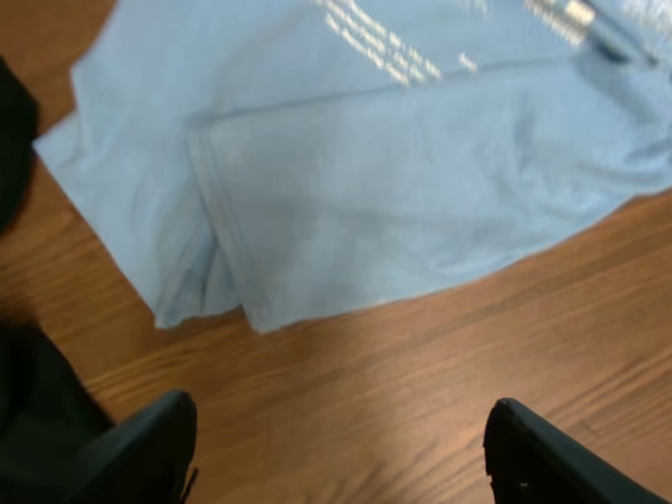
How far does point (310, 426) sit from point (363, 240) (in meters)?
0.156

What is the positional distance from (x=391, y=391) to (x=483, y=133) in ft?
0.680

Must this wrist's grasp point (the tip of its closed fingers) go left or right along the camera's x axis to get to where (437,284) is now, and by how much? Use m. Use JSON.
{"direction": "right", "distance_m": 0.076}

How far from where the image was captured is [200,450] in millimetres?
366

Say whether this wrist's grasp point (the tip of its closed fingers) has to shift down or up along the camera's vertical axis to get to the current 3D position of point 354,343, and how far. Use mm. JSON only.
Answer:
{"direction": "down", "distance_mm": 37}

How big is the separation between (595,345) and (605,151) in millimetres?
150

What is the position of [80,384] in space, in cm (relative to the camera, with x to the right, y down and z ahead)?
(-19.7, 10.2, 35.3)

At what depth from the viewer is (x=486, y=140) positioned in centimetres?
32.3

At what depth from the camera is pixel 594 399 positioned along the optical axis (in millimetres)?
364

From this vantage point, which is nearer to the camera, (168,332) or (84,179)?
(84,179)

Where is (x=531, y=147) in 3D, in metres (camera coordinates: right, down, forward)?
(0.141, -0.075, 0.325)

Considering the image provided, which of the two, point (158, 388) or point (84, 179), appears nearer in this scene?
point (84, 179)

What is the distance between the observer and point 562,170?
0.328m

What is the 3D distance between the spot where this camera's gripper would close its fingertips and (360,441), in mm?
297

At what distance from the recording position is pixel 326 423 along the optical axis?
36.3 cm

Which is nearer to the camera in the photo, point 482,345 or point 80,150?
point 80,150

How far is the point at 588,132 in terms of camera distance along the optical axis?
0.323 metres

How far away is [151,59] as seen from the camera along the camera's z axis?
1.017 ft

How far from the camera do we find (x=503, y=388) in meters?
0.360

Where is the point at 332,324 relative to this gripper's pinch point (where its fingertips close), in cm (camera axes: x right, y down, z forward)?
(-0.3, 2.1, 25.3)

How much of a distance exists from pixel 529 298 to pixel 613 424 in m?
0.136

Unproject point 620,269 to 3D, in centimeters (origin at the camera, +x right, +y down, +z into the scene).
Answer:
(21.9, 1.3, 34.3)

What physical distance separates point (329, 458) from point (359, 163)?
0.237 m

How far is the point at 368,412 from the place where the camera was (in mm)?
362

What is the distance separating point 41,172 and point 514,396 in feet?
1.293
